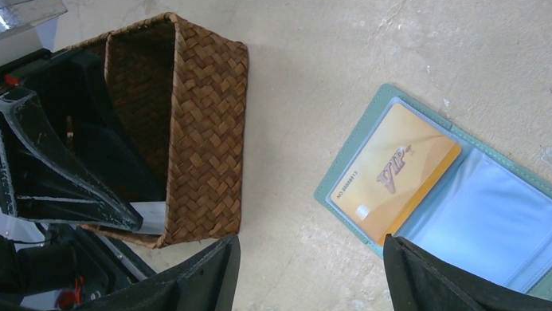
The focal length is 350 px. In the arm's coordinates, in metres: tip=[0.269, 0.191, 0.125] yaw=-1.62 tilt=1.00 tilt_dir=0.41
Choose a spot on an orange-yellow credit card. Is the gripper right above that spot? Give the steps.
Orange-yellow credit card: at (408, 154)
Spot straight below the gripper: (405, 232)
Offset right in the image ~ 0.008 m
Offset up in the image ~ 0.052 m
Image right, in the arm's axes = (cos(yaw), sin(yaw)) = (cos(-1.62), sin(-1.62)) = (-0.049, -0.999)
Image up, in the arm's axes = (-sin(yaw), cos(yaw)) = (0.999, -0.049)
Move = offset right * image right + offset up * image up = 0.008 * (-0.049, -0.999) + 0.052 * (0.999, -0.049) = (0.052, -0.011) m
Target = tip + move = (0.269, 0.191) + (0.052, -0.011) = (0.321, 0.180) m
Length of the move = sqrt(0.052**2 + (-0.011)**2) = 0.053 m
Lined up (within 0.02 m)? 0.053 >= 0.02, so no
